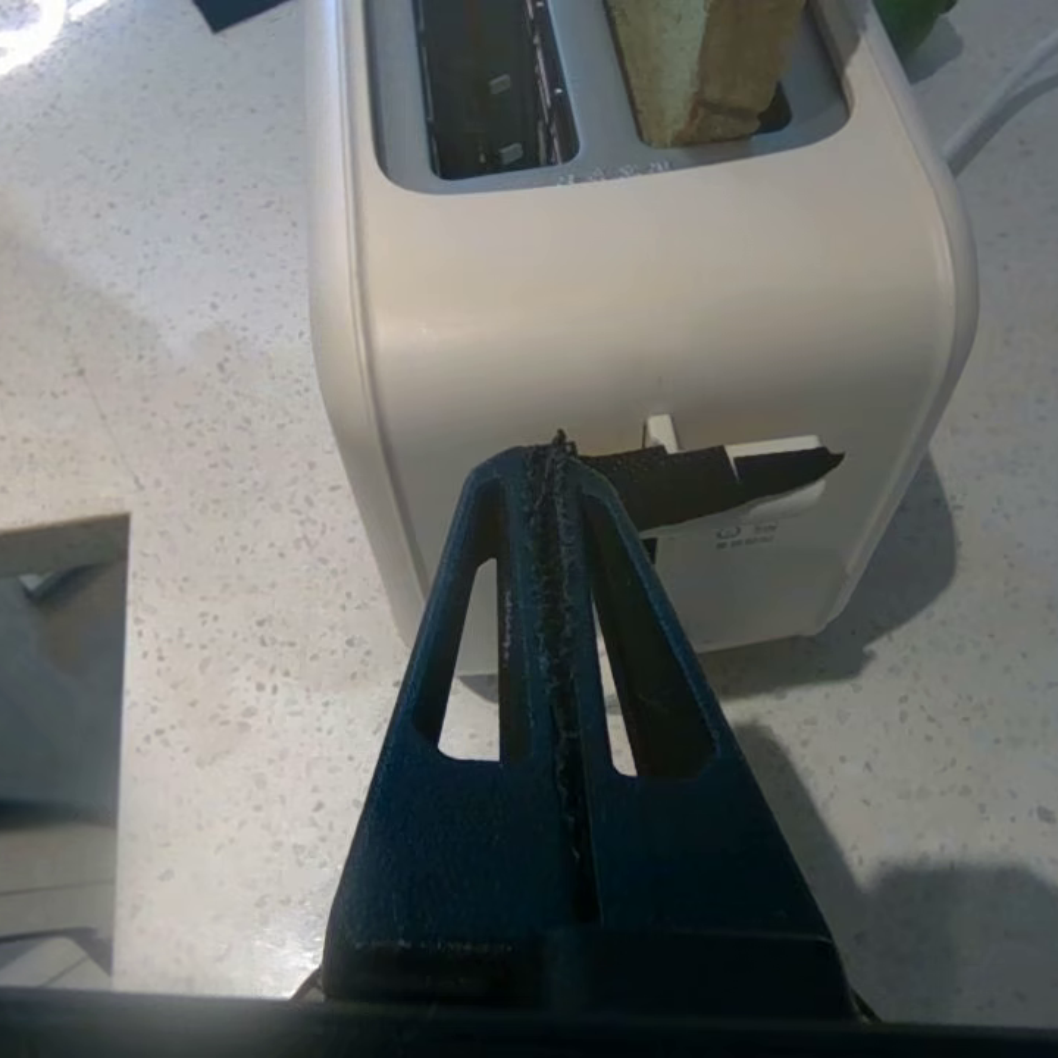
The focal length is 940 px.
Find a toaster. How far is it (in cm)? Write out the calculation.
Position in the image: (629, 324)
Edge pixels: (312, 325), (976, 325)
Size in pixels = 976 − 312 = 664 px
Physical size ≈ 12.1 cm
Depth = focal length × physical size ÷ size in pixels = 940 × 12.1 ÷ 664 = 17.1 cm
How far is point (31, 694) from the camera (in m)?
1.265
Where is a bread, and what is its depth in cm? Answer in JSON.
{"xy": [706, 68], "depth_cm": 17.1}
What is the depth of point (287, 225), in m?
0.408
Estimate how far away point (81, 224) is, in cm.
42.4
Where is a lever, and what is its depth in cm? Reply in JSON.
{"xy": [719, 472], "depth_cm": 16.6}
